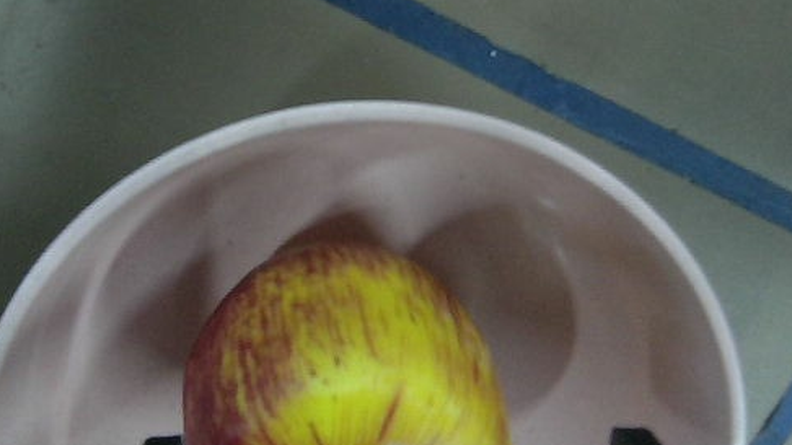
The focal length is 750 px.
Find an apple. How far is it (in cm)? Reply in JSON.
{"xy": [349, 439], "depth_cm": 14.1}
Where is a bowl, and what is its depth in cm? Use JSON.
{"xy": [595, 308], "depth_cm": 18.4}
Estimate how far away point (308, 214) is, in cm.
20.4
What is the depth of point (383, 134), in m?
0.198
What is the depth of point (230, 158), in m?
0.196
